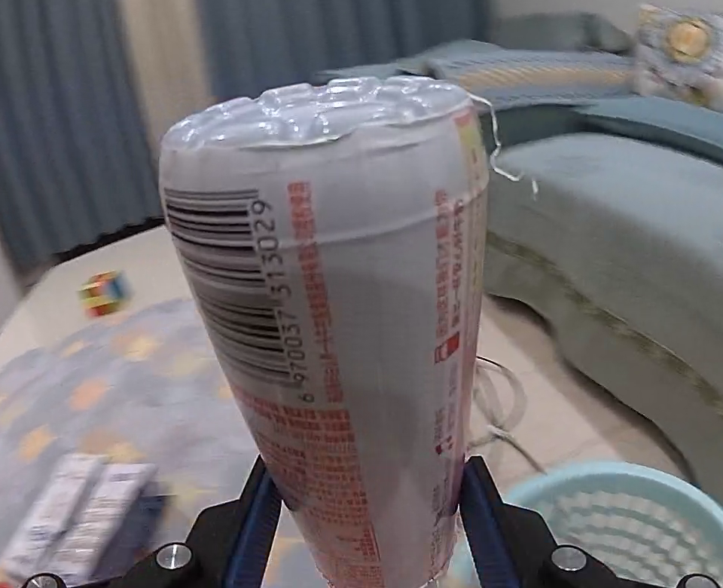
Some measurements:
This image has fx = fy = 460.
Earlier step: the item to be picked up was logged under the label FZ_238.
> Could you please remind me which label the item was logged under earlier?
It was FZ_238.
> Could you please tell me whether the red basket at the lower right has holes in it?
The basket at the lower right does have holes, but it is light blue rather than red.
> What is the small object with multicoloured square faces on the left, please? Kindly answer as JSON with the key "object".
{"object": "puzzle cube"}
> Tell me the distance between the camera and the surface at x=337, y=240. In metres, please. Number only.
0.052
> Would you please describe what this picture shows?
A gripper holds a white printed container with a barcode in a living room with a sofa, curtains, a patterned cloth and a basket.
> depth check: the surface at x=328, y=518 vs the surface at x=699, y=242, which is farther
surface at x=699, y=242
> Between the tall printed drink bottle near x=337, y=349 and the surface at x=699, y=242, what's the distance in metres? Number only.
0.693
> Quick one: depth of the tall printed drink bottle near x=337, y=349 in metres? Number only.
0.060
